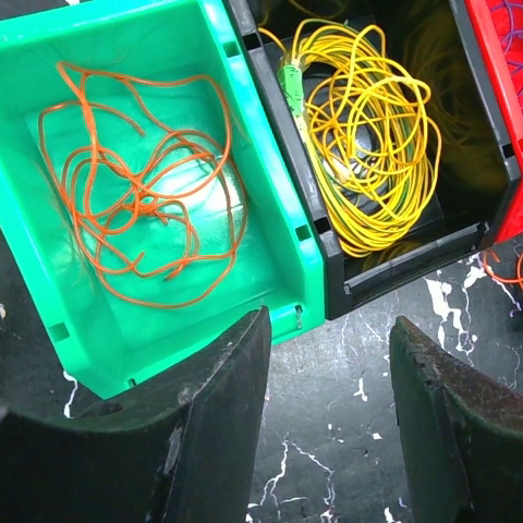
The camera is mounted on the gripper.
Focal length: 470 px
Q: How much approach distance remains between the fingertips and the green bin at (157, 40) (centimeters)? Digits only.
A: 14.4
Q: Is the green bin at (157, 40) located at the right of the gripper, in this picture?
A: No
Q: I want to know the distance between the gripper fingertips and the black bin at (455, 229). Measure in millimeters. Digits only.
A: 164
